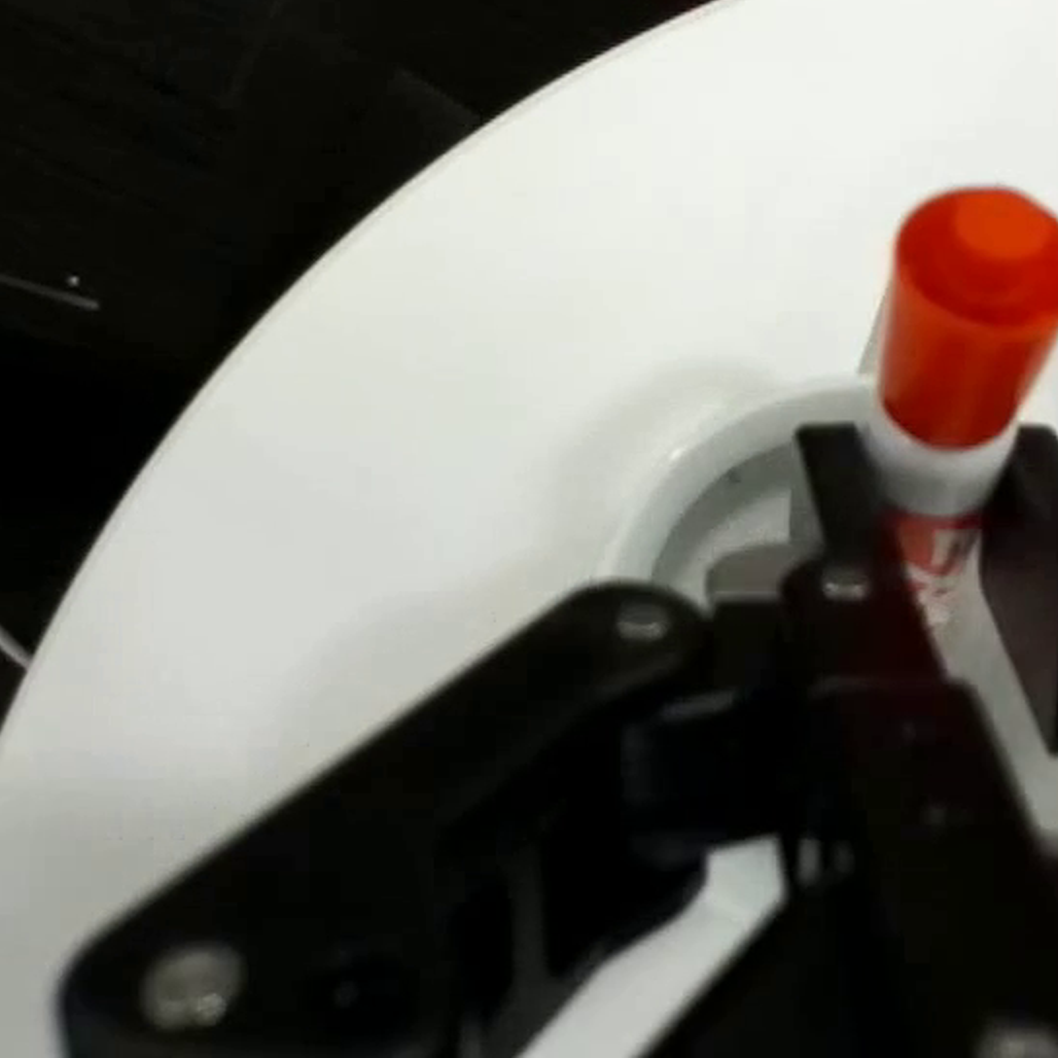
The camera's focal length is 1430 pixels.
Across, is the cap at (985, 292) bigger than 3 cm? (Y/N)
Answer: N
